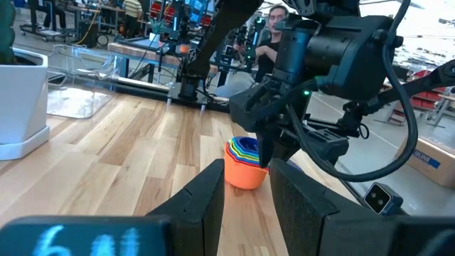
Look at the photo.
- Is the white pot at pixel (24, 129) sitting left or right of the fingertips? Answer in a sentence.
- The answer is left.
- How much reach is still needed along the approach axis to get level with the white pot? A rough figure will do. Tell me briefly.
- The white pot: 21 cm.
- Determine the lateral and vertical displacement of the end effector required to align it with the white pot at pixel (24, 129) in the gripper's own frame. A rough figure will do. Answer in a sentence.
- Move 31 cm left and 6 cm down.
